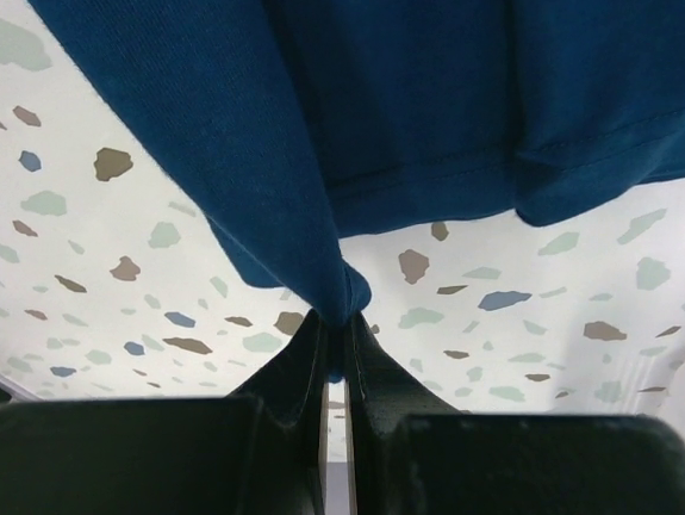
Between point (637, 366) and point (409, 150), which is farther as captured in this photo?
point (637, 366)

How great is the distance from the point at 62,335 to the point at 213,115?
22.8cm

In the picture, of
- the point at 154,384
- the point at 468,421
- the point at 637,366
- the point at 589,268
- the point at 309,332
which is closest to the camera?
the point at 468,421

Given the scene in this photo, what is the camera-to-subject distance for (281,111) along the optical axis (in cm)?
10.0

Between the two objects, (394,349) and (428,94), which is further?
(394,349)

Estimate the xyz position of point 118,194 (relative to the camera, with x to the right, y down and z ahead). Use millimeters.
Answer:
(-85, -24, 176)

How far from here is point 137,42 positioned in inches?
3.32

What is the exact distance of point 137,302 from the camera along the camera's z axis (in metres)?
0.23

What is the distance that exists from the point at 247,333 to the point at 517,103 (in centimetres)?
17.1

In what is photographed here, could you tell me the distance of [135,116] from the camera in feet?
0.31

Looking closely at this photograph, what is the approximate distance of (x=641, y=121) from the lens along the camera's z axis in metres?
0.12

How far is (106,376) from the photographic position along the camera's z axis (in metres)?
0.30

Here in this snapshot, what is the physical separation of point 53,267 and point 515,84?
20.9 cm

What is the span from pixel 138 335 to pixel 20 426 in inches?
9.55

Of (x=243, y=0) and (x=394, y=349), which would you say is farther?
(x=394, y=349)

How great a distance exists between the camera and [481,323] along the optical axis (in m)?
0.22

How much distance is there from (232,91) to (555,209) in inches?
3.64

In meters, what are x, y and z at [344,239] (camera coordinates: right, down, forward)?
(0.001, -0.007, 0.183)

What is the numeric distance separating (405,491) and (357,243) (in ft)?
0.49

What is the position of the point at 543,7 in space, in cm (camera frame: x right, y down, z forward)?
(4.6, -5.7, 10.7)

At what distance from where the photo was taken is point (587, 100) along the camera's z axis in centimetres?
11.3

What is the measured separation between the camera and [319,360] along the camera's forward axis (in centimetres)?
9.8

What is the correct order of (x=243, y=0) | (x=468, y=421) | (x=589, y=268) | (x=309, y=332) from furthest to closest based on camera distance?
(x=589, y=268) → (x=309, y=332) → (x=243, y=0) → (x=468, y=421)
